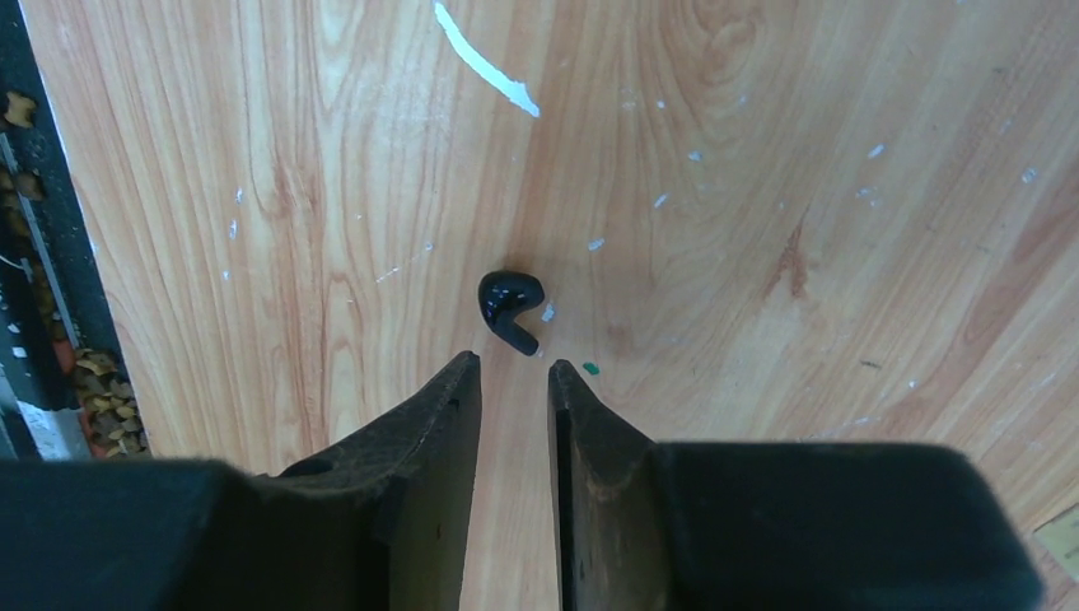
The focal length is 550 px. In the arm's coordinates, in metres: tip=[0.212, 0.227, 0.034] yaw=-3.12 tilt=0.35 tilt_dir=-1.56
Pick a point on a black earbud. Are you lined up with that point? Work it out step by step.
Black earbud: at (510, 289)
Where the gripper would land: (514, 339)
Error right in the picture ≈ -0.001 m
Error up in the picture ≈ 0.018 m
Picture right, in the arm's axes = (cos(yaw), sin(yaw)) = (cos(-3.12), sin(-3.12)) = (-1.000, -0.022)
Picture up, in the arm's axes = (-sin(yaw), cos(yaw)) = (0.022, -1.000)
Move = error right * picture right + error up * picture up = -0.001 * (-1.000, -0.022) + 0.018 * (0.022, -1.000) = (0.001, -0.018) m
Target = tip + move = (0.212, 0.227) + (0.001, -0.018) = (0.213, 0.209) m
Distance to move = sqrt(0.001^2 + (-0.018)^2) = 0.018 m
Lined up (within 0.02 m)? 0.018 < 0.02, so yes
